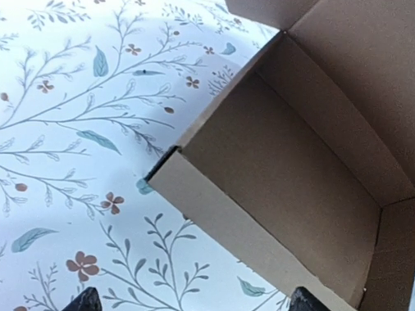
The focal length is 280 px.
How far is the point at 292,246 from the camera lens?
9.06 inches

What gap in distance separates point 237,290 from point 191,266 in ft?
0.14

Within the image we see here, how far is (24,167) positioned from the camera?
0.16 meters

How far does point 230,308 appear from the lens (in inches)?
7.22

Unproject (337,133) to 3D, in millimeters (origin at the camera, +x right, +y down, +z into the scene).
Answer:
(145, -25, 289)

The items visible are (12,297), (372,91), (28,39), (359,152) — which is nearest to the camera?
(12,297)

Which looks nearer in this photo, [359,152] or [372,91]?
[372,91]

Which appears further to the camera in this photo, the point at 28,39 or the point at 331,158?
the point at 331,158

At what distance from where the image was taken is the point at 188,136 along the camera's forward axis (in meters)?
0.15

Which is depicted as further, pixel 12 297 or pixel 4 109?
pixel 4 109

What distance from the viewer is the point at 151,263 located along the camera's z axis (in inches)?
6.76

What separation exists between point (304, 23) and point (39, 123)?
222mm

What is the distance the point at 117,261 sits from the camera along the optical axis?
16.3 centimetres

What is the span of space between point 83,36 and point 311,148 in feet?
0.83

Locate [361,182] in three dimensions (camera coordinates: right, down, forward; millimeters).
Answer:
(193, 33, 315)

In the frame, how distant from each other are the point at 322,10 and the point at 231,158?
140 mm

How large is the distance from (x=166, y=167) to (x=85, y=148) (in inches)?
2.55

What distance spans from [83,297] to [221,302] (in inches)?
5.12

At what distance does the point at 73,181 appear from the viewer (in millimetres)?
169

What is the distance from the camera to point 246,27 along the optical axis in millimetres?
334

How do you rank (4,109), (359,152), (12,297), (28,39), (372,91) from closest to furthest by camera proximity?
(12,297) → (4,109) → (28,39) → (372,91) → (359,152)

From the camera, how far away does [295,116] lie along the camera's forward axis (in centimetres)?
29.7

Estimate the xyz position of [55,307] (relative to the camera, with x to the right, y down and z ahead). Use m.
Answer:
(-0.090, 0.091, 0.133)
